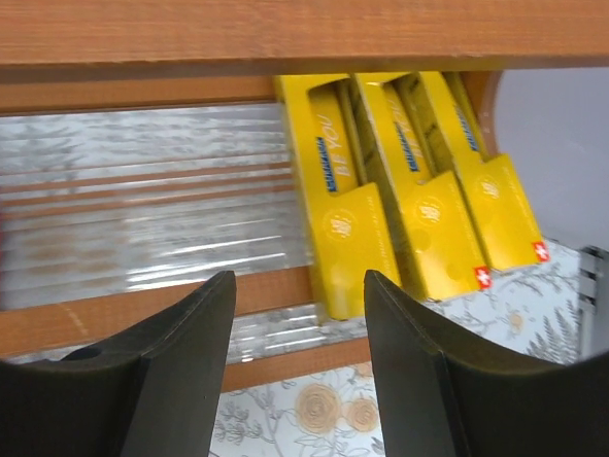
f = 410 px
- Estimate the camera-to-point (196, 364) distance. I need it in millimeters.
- 96 mm
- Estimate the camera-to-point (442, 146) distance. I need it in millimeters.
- 216 mm
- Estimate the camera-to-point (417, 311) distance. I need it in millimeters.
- 102 mm
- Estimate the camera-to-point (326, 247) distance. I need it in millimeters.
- 183 mm
